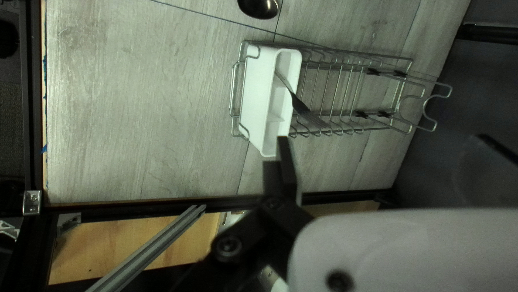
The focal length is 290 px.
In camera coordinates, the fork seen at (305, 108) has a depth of 40 cm.
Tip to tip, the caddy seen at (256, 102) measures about 15 cm.
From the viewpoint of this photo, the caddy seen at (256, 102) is 43 cm away.
